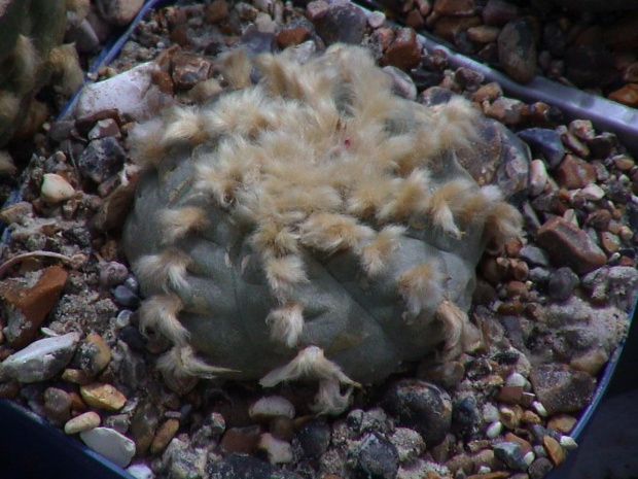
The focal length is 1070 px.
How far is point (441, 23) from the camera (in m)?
0.227
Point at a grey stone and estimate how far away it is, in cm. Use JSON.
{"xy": [421, 408], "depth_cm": 18.2}
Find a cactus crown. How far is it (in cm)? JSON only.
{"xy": [310, 217], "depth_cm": 16.9}
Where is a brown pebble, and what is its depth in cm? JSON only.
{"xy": [570, 245], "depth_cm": 19.9}
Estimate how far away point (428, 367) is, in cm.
18.6
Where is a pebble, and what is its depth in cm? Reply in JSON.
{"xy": [123, 94], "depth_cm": 21.2}
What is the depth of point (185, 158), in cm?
18.5
